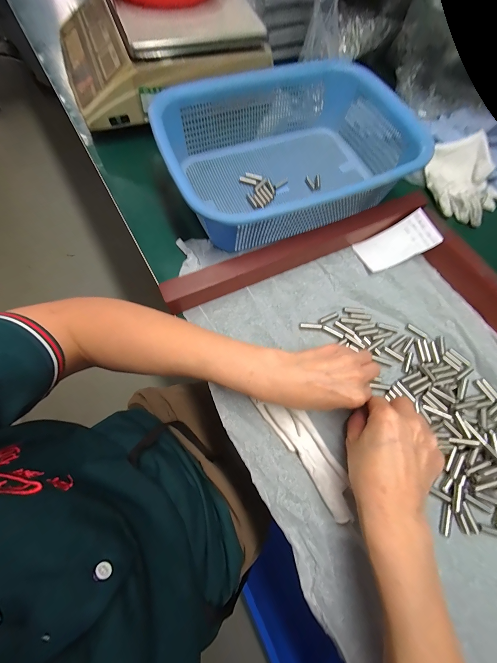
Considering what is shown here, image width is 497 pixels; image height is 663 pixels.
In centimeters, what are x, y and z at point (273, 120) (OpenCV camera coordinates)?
(4.2, -34.9, 41.4)

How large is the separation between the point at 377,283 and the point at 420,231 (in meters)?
0.101

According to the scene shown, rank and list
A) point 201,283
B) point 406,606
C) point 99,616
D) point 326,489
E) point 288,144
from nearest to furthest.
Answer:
point 99,616 → point 406,606 → point 326,489 → point 201,283 → point 288,144

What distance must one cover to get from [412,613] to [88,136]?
67.9 centimetres

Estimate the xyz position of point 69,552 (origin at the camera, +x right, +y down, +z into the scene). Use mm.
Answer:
(-115, 142, 160)

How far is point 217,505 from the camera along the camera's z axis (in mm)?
379

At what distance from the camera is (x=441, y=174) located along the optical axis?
42.9 centimetres

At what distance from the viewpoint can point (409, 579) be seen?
0.170 metres

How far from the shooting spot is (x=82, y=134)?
16.28 inches

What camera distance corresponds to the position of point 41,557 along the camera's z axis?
147mm

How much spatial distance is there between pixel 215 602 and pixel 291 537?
18.6 cm

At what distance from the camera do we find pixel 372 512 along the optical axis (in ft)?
0.627

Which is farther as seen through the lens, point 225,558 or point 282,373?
point 225,558

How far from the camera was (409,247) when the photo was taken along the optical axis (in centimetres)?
35.5

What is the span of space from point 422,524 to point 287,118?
555mm

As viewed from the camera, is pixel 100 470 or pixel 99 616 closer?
pixel 99 616

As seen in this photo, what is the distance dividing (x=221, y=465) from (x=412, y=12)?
91.9 cm

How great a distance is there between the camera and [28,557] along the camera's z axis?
0.466 ft

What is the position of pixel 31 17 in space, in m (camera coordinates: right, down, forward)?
(-0.484, -0.698, 0.555)

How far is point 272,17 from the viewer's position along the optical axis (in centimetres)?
47.5

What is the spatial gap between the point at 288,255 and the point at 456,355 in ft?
0.813

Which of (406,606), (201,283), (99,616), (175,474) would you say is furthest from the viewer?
(175,474)

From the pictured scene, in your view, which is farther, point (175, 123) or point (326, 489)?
point (175, 123)
